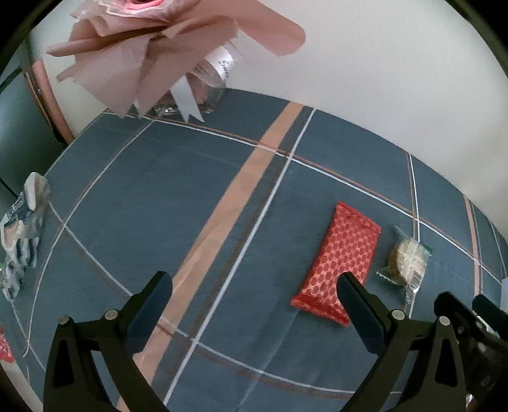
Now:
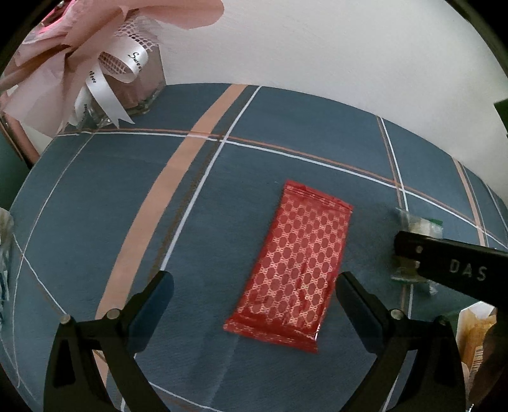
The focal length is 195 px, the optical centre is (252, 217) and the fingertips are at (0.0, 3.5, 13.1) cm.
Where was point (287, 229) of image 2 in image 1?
[338, 238]
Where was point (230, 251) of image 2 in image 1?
[296, 248]
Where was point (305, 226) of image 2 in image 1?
[350, 237]
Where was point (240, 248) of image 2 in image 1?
[303, 246]
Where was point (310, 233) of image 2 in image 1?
[353, 243]
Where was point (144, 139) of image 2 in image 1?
[212, 138]
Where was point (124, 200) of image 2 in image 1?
[200, 193]
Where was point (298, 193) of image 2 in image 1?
[346, 212]
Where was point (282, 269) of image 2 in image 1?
[334, 265]
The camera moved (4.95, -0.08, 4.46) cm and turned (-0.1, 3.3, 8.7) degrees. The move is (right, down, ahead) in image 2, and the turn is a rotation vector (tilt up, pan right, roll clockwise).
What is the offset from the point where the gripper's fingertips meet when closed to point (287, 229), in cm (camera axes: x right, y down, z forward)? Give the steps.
In image 1: (338, 238)
Lens distortion: too large to triangulate
Depth by eye ≈ 13.2 cm
Right of the camera = (x - centre x) · depth / focal length = (287 - 252) · 13.2 / 195 = 2.4 cm
Down from the camera = (y - centre y) · depth / focal length = (229 - 217) · 13.2 / 195 = 0.8 cm
Offset = (right, down, depth) - fingertips = (2.4, 0.8, 13.2) - (0.0, 3.5, 13.1) = (2.4, -2.7, 0.1) cm
Between the fingers? no
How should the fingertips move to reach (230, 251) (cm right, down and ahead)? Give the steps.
In image 1: (296, 248)
Lens distortion: small
With the camera's turn undone = (296, 248) rotated by (0.1, -3.3, -8.7) degrees = (288, 241)
Parallax in x = 288 - 230 = 58 px
Pixels from centre = 288 - 252 = 36 px
Depth = (focal length · move right - pixels from centre · move ahead) / parallax = (195 · 4.95 - 36 · 4.46) / 58 = (965.25 - 160.56) / 58 = 804.69 / 58 = 13.9 cm
Right of the camera = (x - centre x) · depth / focal length = (230 - 252) · 13.9 / 195 = -1.6 cm
Down from the camera = (y - centre y) · depth / focal length = (251 - 217) · 13.9 / 195 = 2.4 cm
Offset = (right, down, depth) - fingertips = (-1.6, 2.4, 13.9) - (0.0, 3.5, 13.1) = (-1.6, -1.1, 0.8) cm
Between the fingers? maybe
